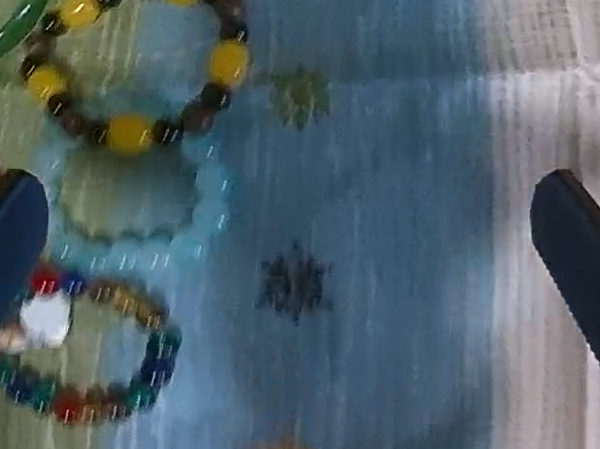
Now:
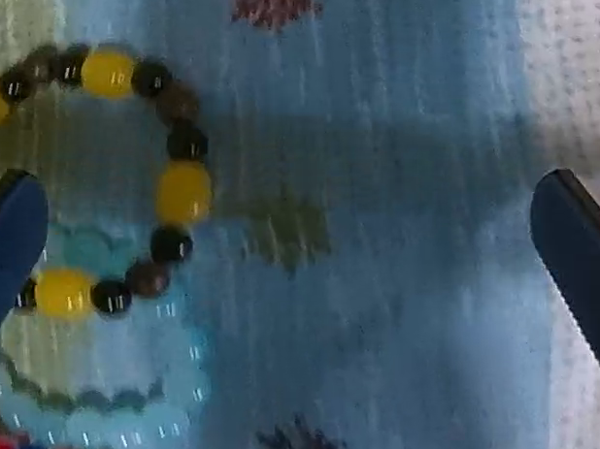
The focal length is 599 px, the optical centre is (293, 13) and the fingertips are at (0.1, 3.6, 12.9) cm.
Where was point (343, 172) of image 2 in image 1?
[343, 58]
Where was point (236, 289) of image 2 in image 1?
[258, 140]
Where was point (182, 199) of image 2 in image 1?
[227, 65]
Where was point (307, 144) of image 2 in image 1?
[319, 38]
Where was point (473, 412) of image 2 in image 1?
[434, 253]
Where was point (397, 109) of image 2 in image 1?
[384, 20]
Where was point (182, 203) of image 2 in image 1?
[227, 67]
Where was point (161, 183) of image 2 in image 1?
[213, 55]
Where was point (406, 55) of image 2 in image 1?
out of view
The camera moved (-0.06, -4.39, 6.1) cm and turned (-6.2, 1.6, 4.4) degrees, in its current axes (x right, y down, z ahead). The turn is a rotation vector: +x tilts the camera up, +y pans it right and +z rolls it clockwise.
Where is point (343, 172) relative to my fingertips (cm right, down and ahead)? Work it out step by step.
In image 1: (343, 58)
Lens distortion: small
With the camera's turn undone = (343, 58) rotated by (6.2, -1.6, -4.4) degrees = (327, -10)
Shift in y = -10 − 172 = -182 px
Pixels from centre = -10 − 13 = -23 px
Depth = (focal length × move down − pixels from centre × move ahead) / shift = (599 × (-4.39) − (-23) × 6.1) / (-182) = (-2629.61 − (-140.3)) / (-182) = -2489.31 / (-182) = 13.7 cm
Right of the camera ≈ 1.2 cm
Down from the camera ≈ 3.8 cm
From the fingertips = (right, down, depth) − fingertips = (1.2, 3.8, 13.7) − (0.1, 3.6, 12.9) = (1.1, 0.2, 0.8) cm
Between the fingers? maybe
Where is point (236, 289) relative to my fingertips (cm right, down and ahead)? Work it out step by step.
In image 1: (258, 140)
Lens distortion: too large to triangulate
Depth by eye ≈ 12.9 cm
Right of the camera ≈ -1.3 cm
Down from the camera ≈ 6.5 cm
From the fingertips = (right, down, depth) − fingertips = (-1.3, 6.5, 12.9) − (0.1, 3.6, 12.9) = (-1.4, 2.9, 0.0) cm
Between the fingers? no
